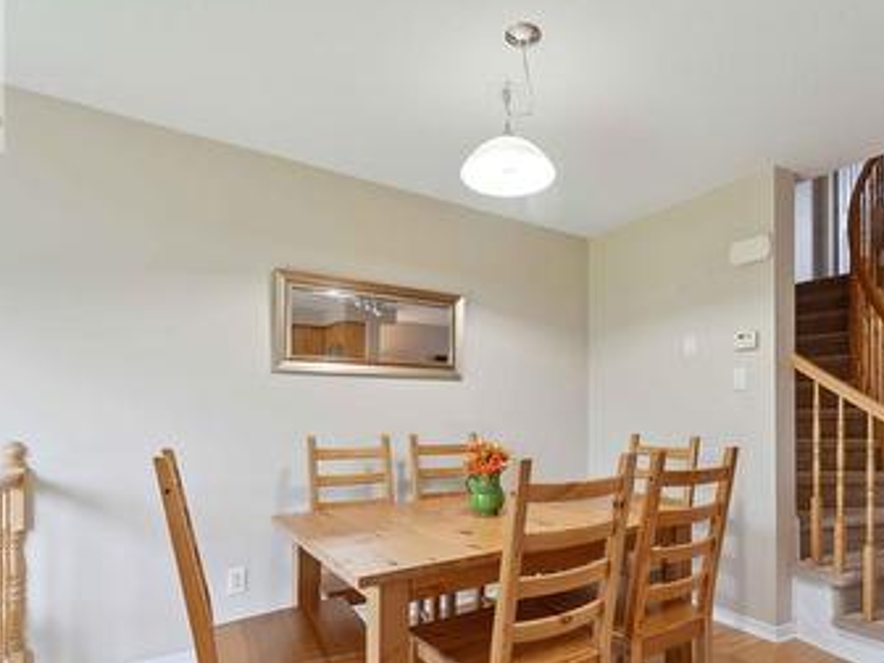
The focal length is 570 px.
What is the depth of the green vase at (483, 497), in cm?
216.0
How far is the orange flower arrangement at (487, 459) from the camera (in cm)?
213.1
